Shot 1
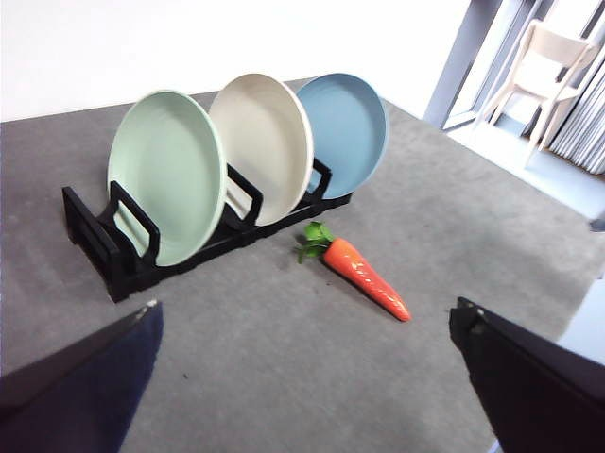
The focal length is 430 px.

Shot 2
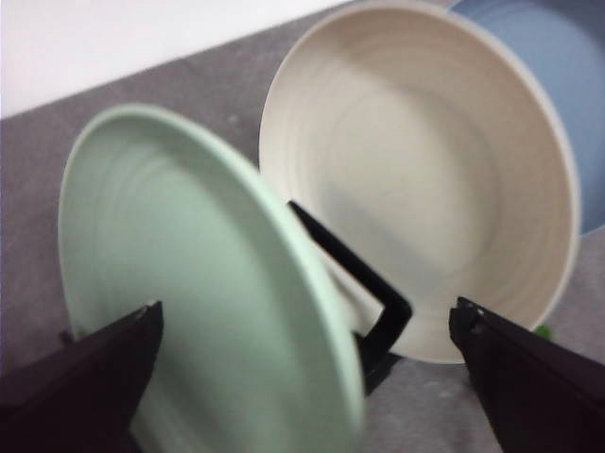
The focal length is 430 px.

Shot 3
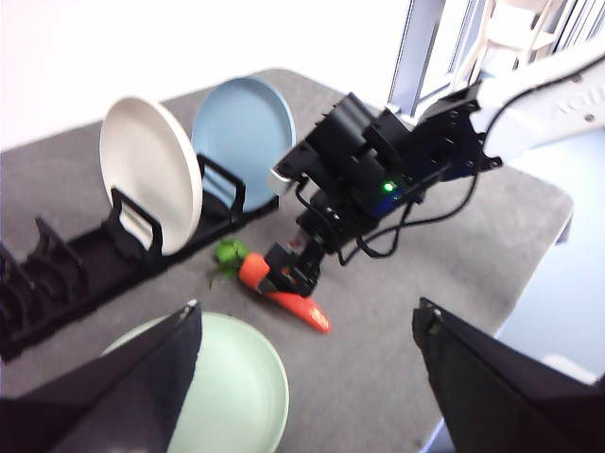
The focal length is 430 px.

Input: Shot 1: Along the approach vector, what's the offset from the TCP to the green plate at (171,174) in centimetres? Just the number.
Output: 40.6
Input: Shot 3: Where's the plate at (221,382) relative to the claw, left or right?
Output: left
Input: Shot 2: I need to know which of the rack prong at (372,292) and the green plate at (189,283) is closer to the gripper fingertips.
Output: green plate
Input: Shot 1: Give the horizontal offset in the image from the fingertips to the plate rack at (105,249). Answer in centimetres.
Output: left 21.0
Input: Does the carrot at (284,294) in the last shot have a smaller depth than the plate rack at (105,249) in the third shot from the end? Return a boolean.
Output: False
